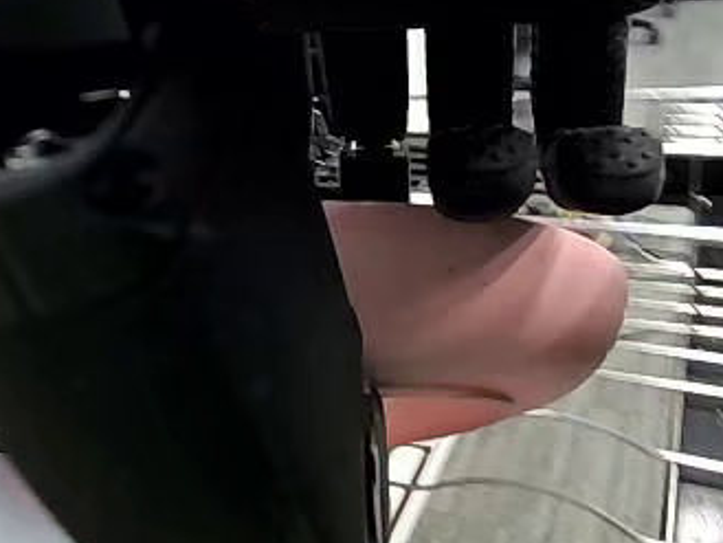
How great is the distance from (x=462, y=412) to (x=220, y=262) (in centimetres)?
8.0

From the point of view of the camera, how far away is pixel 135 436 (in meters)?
0.064

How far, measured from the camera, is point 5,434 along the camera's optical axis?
67 millimetres

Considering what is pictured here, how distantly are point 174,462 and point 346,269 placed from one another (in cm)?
5.7

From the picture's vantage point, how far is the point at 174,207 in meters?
0.055

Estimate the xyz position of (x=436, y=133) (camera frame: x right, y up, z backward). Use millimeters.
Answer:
(13, 25, -117)

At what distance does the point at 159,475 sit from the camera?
0.067 m

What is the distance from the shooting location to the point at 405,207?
4.71 inches

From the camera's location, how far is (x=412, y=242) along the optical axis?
120 mm

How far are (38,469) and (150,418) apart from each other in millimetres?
14

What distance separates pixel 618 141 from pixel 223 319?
0.081 meters

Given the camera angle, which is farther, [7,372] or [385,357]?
[385,357]

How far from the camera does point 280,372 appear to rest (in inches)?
2.72

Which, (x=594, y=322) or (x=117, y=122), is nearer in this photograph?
(x=117, y=122)

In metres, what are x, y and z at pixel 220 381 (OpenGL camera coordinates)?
(-0.013, -0.010, -0.064)

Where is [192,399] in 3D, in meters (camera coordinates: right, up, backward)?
(-0.015, -0.011, -0.063)

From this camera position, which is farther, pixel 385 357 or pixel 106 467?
pixel 385 357

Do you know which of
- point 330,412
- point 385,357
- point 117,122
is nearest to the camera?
point 117,122

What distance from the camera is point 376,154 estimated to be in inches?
5.14

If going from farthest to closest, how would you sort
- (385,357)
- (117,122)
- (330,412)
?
(385,357), (330,412), (117,122)

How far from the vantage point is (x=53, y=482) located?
0.227 feet

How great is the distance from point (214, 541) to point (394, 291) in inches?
2.14

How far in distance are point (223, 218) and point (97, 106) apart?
0.53 inches
